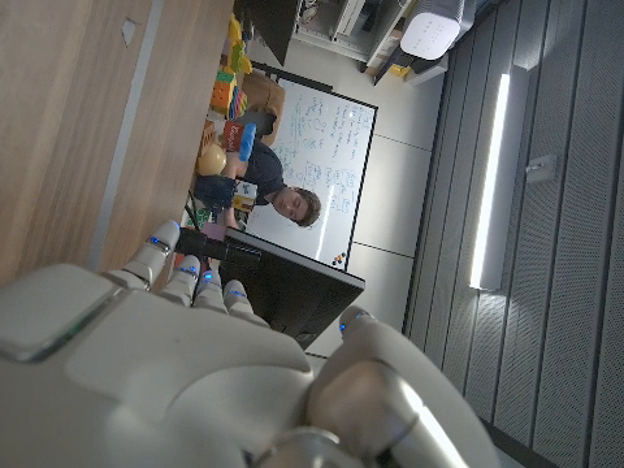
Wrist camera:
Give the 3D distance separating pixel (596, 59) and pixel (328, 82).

1.55 meters

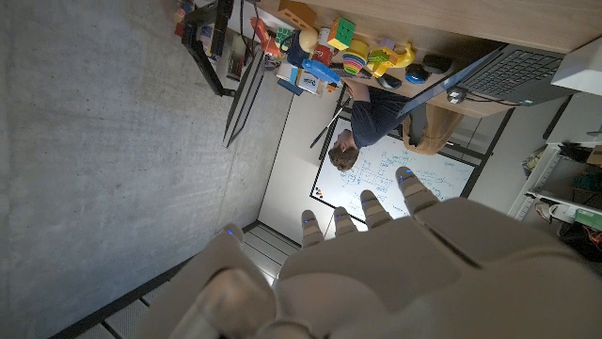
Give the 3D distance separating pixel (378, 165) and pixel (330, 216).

0.78 meters

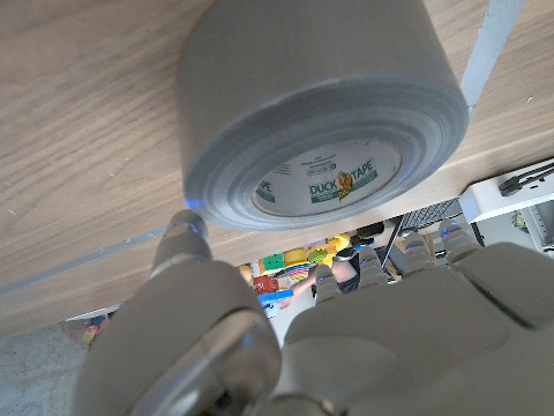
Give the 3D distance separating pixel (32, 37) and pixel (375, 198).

0.17 meters

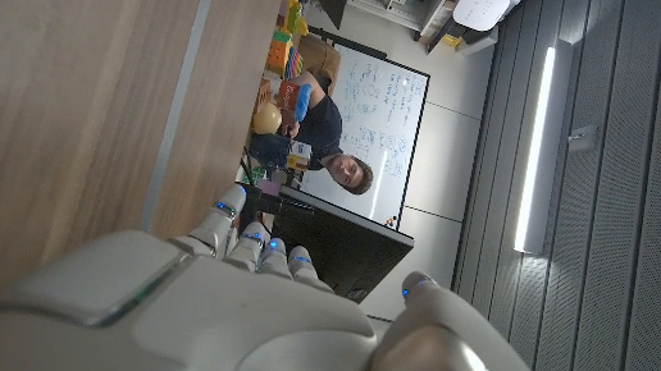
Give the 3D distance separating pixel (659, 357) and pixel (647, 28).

1.37 meters

